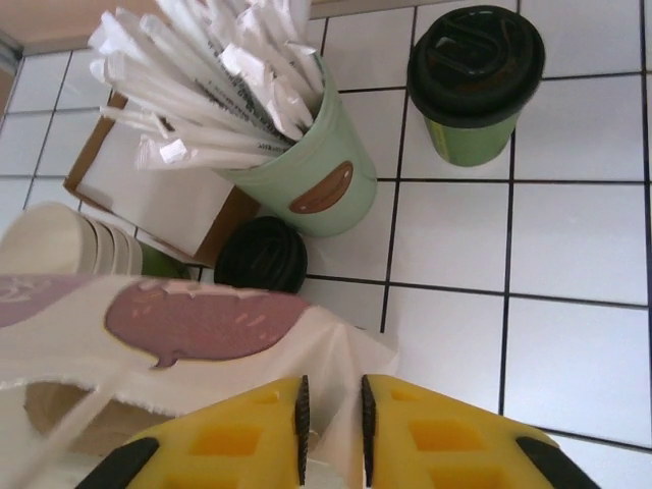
Question: Would 'it's to the right of the loose dark lid' be a correct hint for locating the takeout coffee in this photo?
A. no
B. yes
Answer: B. yes

Question: To slide the loose dark lid horizontally in the image until it touches the takeout coffee, which way does the loose dark lid move, right or left?
A. right
B. left
Answer: A. right

Question: Suppose the image is a map with north at the top. Is the loose dark lid north of the takeout coffee?
A. no
B. yes
Answer: A. no

